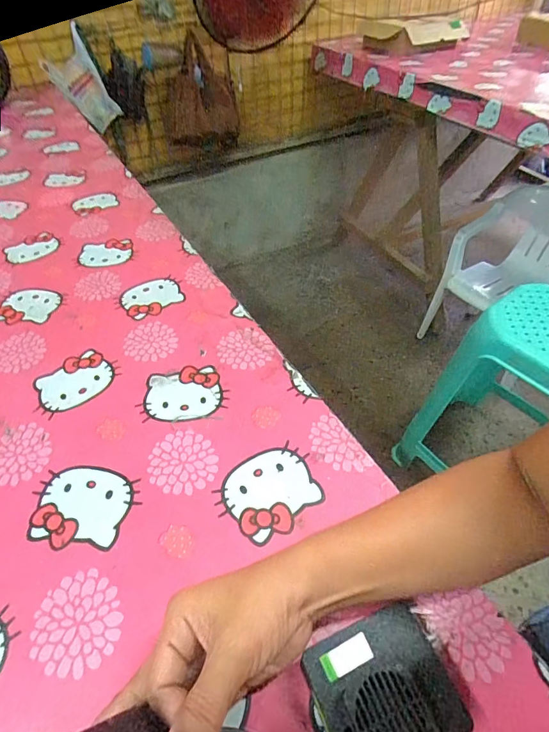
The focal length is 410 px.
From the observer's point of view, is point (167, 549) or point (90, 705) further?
point (167, 549)

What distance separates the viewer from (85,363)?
472 mm

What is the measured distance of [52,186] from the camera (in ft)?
2.582

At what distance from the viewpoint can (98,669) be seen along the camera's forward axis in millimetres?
279

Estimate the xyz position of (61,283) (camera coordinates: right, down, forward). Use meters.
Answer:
(-0.296, -0.115, 0.577)

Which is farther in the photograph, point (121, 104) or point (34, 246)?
point (121, 104)

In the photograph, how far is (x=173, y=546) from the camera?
0.331 metres

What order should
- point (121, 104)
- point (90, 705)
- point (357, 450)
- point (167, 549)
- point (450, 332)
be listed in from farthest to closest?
point (450, 332), point (121, 104), point (357, 450), point (167, 549), point (90, 705)

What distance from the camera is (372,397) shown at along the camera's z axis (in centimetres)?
147.6

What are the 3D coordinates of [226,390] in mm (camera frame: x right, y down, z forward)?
(-51, 26, 438)

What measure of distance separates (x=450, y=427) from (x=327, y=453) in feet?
3.707

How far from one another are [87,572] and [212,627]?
145mm

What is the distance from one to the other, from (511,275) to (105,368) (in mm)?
1460

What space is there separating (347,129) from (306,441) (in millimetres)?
1845

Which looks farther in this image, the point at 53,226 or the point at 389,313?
the point at 389,313

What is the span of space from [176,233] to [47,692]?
0.579 meters

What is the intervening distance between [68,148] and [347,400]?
42.90 inches

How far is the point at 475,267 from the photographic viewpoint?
1.485 meters

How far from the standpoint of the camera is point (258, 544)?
33.1cm

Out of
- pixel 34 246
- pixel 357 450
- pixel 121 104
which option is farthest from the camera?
pixel 121 104

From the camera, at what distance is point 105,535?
0.340 meters

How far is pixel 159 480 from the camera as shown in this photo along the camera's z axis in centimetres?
37.1

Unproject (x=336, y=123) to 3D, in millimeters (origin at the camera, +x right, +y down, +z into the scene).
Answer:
(271, -1068, 1822)
